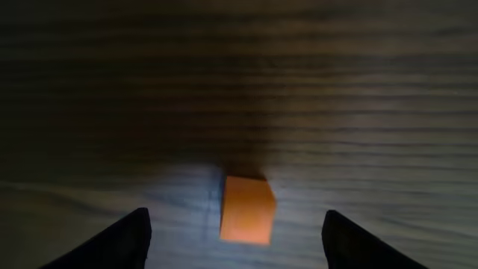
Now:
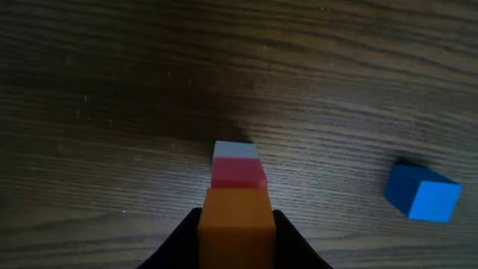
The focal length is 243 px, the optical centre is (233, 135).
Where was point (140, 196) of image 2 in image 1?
out of view
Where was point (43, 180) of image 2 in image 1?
out of view
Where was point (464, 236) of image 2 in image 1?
out of view
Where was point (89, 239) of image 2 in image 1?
out of view
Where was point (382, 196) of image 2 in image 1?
out of view
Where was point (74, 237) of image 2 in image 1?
out of view
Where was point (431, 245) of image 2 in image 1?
out of view
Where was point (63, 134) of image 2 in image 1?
out of view
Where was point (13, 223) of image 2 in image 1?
out of view
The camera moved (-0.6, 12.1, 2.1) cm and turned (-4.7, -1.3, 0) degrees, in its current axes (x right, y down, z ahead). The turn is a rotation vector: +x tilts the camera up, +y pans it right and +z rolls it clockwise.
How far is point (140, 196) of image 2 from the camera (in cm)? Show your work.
In image 1: out of view, so can't triangulate
Estimated depth: about 16.8 cm
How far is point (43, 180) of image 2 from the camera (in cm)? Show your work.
In image 1: out of view, so can't triangulate
Estimated depth: about 16.3 cm
